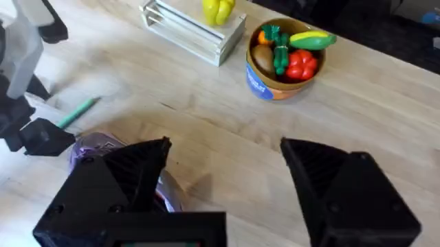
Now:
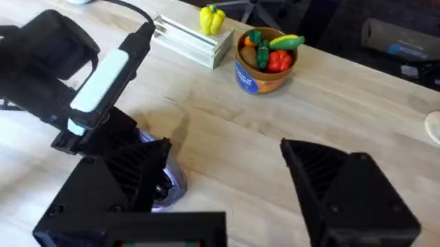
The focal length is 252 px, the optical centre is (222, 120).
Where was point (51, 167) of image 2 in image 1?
[31, 191]
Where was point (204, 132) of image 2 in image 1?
[206, 149]
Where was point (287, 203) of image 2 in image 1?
[299, 237]
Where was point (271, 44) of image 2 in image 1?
[292, 41]
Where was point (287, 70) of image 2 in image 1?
[311, 78]
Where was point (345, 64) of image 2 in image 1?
[380, 60]
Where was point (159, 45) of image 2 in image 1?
[154, 35]
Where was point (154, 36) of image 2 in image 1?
[147, 24]
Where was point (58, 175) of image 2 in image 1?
[39, 200]
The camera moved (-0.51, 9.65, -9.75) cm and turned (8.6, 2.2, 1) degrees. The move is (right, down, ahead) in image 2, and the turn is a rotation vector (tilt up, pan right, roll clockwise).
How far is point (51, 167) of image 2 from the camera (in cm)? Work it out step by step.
In image 1: (31, 191)
Lens distortion: small
Without the rotation = (31, 191) rotated by (-8.6, -2.2, -1) degrees = (5, 241)
Disparity in y = 241 − 167 = 74 px
Pixels from centre = 241 − 120 = 121 px
Depth = (focal length × move down − pixels from centre × move ahead) ÷ disparity = (252 × 9.65 − 121 × (-9.75)) ÷ 74 = (2431.8 − (-1179.75)) ÷ 74 = 3611.55 ÷ 74 = 48.8 cm
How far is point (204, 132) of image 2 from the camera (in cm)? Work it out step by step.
In image 1: (206, 149)
Lens distortion: small
Without the rotation = (206, 149) rotated by (-8.6, -2.2, -1) degrees = (196, 189)
Disparity in y = 189 − 132 = 57 px
Pixels from centre = 189 − 120 = 69 px
Depth = (focal length × move down − pixels from centre × move ahead) ÷ disparity = (252 × 9.65 − 69 × (-9.75)) ÷ 57 = (2431.8 − (-672.75)) ÷ 57 = 3104.55 ÷ 57 = 54.5 cm
